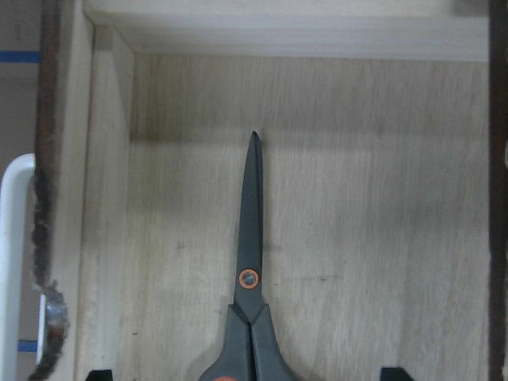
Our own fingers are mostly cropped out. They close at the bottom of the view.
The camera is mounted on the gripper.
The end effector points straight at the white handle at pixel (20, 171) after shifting 11.1 centimetres to the left and 7.7 centimetres up.
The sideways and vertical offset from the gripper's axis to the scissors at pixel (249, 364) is 1.0 centimetres to the right and 2.9 centimetres down.
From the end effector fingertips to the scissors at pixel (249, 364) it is 8.3 centimetres.
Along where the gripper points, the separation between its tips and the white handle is 7.4 centimetres.
